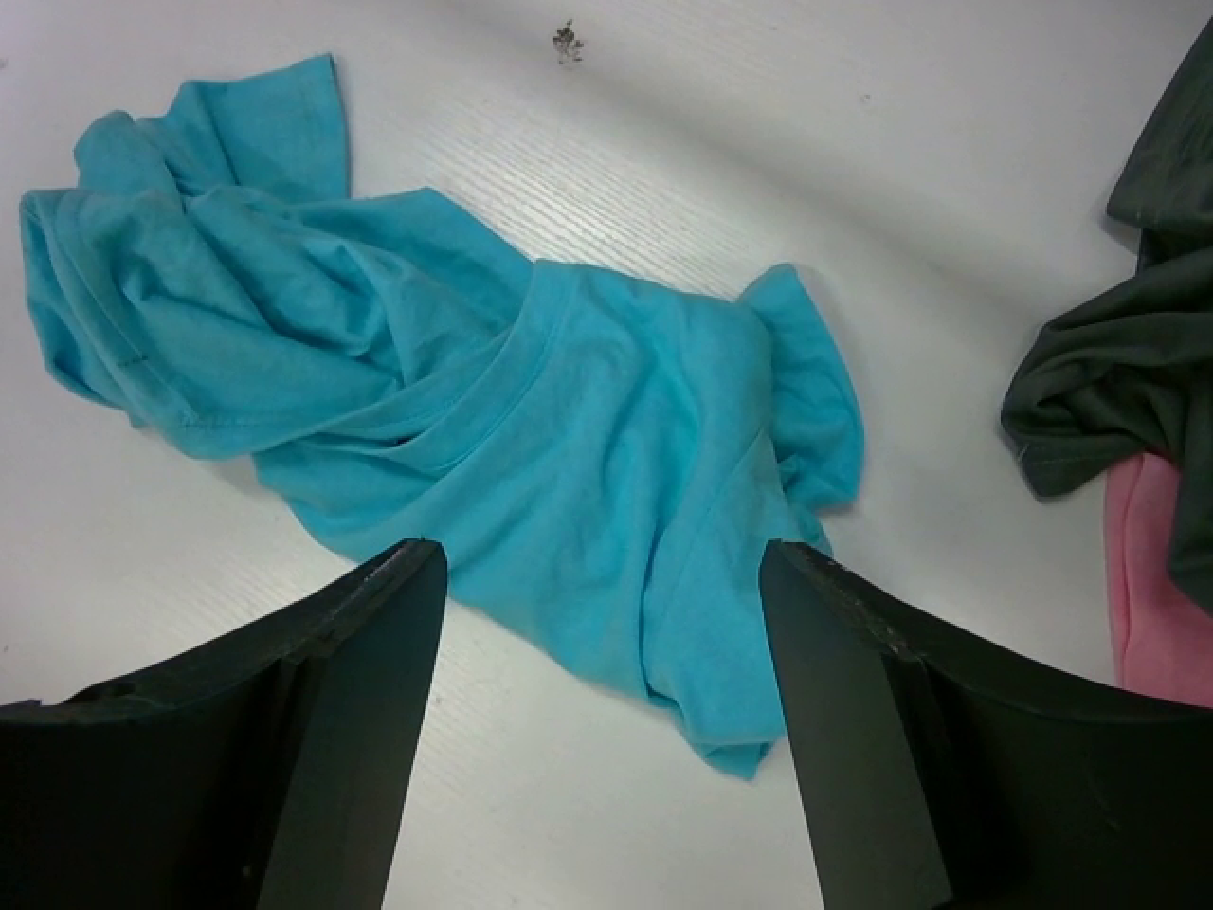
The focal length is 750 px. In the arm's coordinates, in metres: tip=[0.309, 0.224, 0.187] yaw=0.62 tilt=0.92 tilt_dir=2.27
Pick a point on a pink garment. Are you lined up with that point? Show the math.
Pink garment: at (1160, 630)
Spot straight below the gripper: (641, 529)
Gap right in the image ≈ 0.211 m
Gap up in the image ≈ -0.043 m
Image right, in the arm's axes = (cos(yaw), sin(yaw)) = (cos(0.62), sin(0.62)) = (0.814, 0.581)
Image up, in the arm's axes = (-sin(yaw), cos(yaw)) = (-0.581, 0.814)
Move = gap right · image right + gap up · image up = 0.211 · (0.814, 0.581) + (-0.043) · (-0.581, 0.814) = (0.197, 0.088) m
New position = tip + move = (0.309, 0.224) + (0.197, 0.088) = (0.506, 0.312) m
Length of the move = √(0.197² + 0.088²) = 0.216 m
Lined up (within 0.02 m)? 0.216 ≥ 0.02, so no
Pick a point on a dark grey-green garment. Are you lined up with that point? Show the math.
Dark grey-green garment: at (1113, 380)
Spot straight below the gripper: (641, 529)
Gap right in the image ≈ 0.190 m
Gap up in the image ≈ 0.058 m
Image right, in the arm's axes = (cos(yaw), sin(yaw)) = (cos(0.62), sin(0.62)) = (0.814, 0.581)
Image up, in the arm's axes = (-sin(yaw), cos(yaw)) = (-0.581, 0.814)
Move = gap right · image right + gap up · image up = 0.190 · (0.814, 0.581) + 0.058 · (-0.581, 0.814) = (0.121, 0.158) m
New position = tip + move = (0.309, 0.224) + (0.121, 0.158) = (0.430, 0.382) m
Length of the move = √(0.121² + 0.158²) = 0.199 m
Lined up (within 0.02 m)? 0.199 ≥ 0.02, so no
